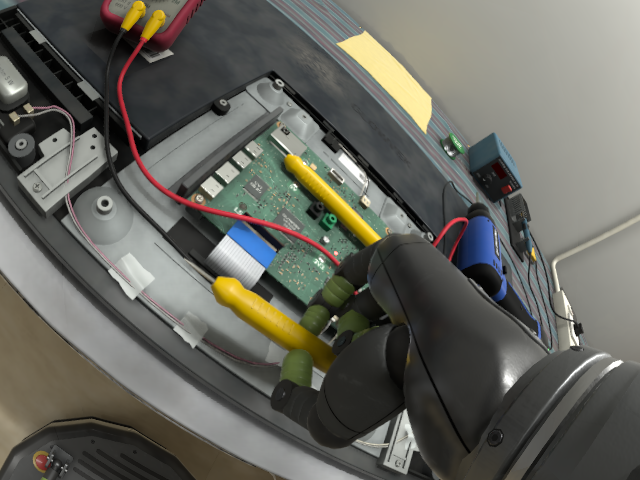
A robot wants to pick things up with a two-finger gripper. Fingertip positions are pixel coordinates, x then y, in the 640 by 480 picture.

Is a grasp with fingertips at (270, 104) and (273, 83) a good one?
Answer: Yes

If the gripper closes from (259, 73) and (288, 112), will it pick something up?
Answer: Yes

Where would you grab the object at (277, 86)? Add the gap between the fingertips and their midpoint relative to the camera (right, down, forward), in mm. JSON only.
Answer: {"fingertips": [[270, 77], [273, 111]], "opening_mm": 57, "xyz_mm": [-49, -150, 310]}

